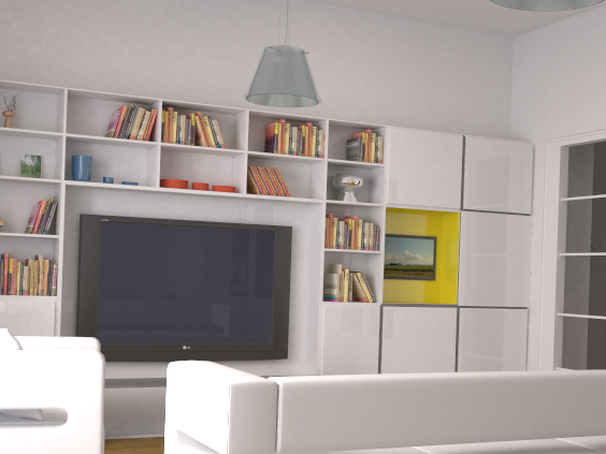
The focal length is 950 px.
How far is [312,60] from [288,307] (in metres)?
2.07

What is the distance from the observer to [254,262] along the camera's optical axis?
7583mm

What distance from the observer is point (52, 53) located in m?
7.21

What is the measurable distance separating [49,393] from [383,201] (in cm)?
405

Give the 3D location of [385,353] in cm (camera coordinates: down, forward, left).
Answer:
(104, 776, -67)

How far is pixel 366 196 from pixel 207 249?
1.49 m

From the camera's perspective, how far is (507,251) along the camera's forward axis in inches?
325

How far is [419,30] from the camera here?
8.44 metres

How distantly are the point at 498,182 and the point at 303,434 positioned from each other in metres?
5.31

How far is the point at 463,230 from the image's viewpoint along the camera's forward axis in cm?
809

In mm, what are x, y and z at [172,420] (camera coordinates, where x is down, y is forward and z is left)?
(781, 3862, 525)

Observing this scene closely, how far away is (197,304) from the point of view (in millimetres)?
7389

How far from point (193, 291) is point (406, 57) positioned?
9.25ft

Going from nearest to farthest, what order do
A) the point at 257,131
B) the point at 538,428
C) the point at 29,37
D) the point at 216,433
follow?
the point at 216,433
the point at 538,428
the point at 29,37
the point at 257,131

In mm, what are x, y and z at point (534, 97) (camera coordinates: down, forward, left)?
(-1166, 8469, -2074)

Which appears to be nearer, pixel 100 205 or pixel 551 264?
pixel 100 205

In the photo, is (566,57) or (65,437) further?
(566,57)

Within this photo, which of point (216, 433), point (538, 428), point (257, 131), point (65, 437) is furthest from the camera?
point (257, 131)

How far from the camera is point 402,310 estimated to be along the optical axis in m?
7.84

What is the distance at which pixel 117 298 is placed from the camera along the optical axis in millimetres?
7156

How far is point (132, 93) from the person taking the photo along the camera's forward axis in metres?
7.43

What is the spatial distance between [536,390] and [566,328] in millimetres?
4780

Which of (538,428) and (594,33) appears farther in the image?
(594,33)
